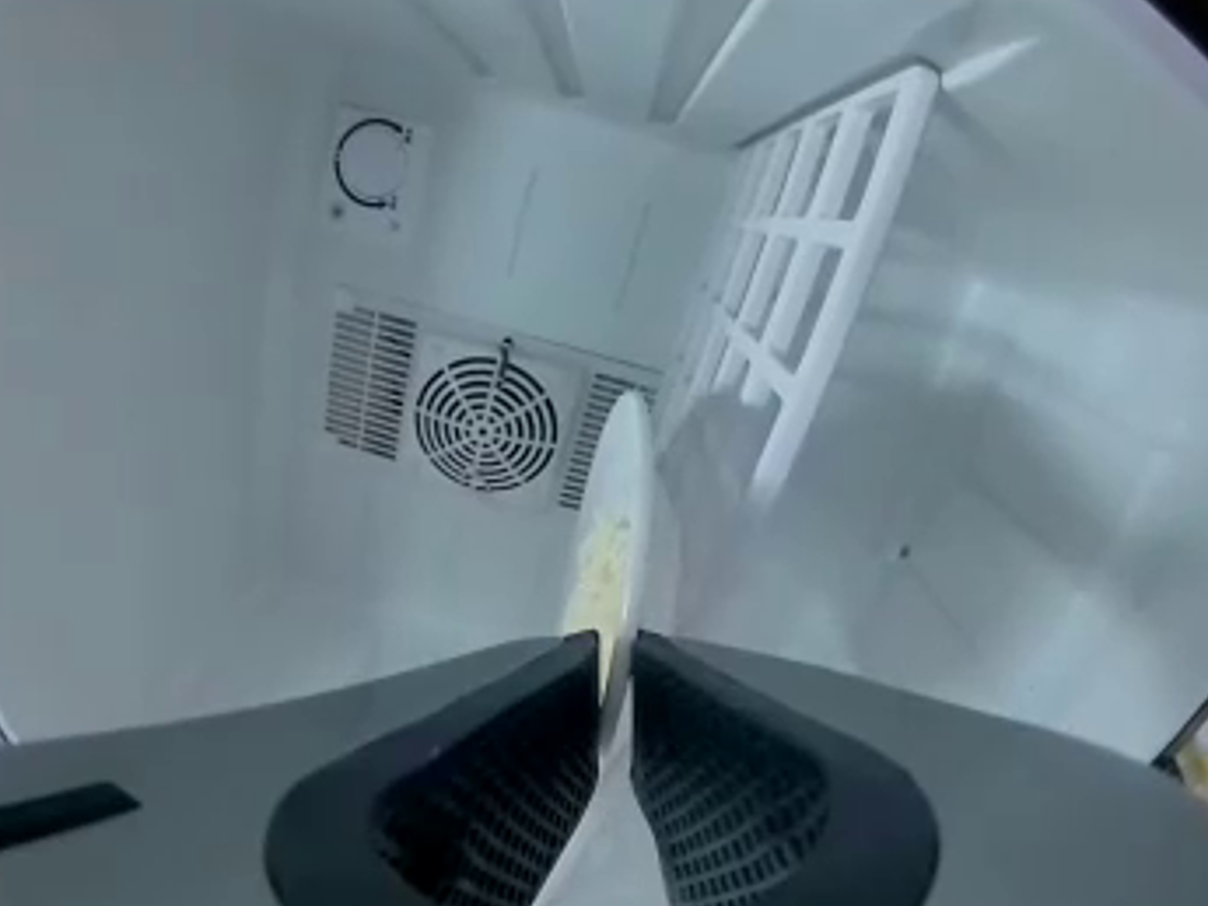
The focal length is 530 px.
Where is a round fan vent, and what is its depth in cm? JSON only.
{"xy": [491, 414], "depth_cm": 28.4}
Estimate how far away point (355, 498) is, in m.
0.31
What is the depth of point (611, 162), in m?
0.25
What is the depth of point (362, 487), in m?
0.31
